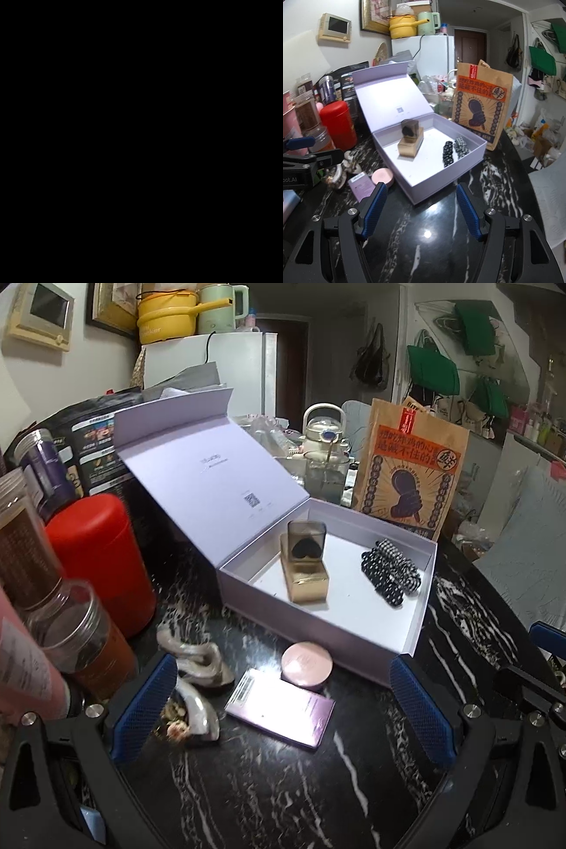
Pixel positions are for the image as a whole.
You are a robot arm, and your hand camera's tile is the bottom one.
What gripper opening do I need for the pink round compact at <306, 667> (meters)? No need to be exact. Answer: about 0.05 m
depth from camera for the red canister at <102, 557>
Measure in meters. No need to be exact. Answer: about 0.21 m
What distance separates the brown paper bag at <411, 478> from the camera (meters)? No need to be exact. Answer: about 0.35 m
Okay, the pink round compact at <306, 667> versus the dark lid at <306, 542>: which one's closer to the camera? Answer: the pink round compact
